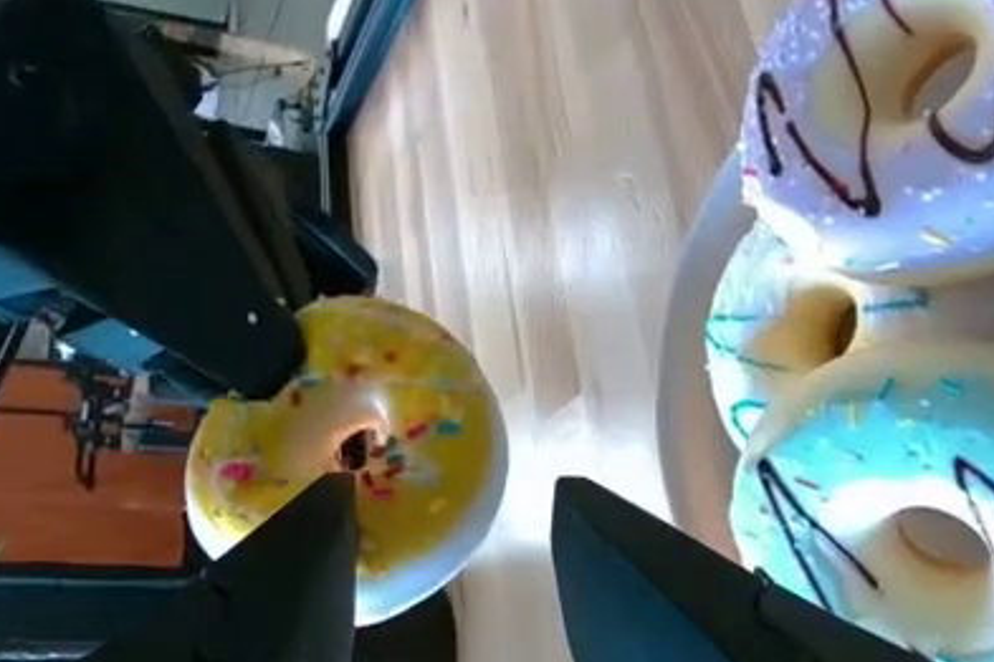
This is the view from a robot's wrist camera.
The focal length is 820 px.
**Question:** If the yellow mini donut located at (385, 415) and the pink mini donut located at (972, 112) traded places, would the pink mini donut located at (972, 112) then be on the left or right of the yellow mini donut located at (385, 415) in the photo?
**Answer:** Left

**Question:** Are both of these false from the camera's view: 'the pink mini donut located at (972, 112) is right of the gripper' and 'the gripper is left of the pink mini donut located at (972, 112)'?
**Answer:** No

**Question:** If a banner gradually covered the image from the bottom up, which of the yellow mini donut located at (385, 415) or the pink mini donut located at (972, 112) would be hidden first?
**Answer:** The yellow mini donut

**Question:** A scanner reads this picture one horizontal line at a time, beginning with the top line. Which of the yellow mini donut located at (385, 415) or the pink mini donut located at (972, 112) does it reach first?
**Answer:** The pink mini donut

